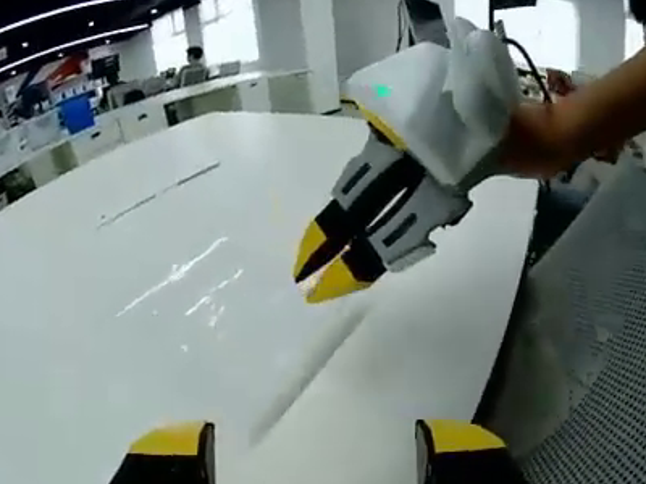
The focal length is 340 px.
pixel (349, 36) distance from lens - 450.8 cm
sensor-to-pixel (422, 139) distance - 14.5 cm
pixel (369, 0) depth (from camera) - 405.3 cm
